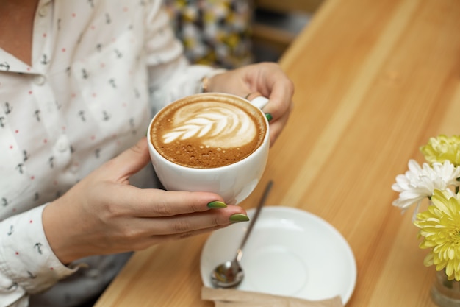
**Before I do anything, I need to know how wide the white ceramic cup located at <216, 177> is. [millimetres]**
Roughly 95 mm.

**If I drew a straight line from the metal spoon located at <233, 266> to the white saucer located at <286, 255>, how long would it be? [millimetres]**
Roughly 63 mm.

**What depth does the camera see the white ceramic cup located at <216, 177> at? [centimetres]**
Roughly 61.8 cm.

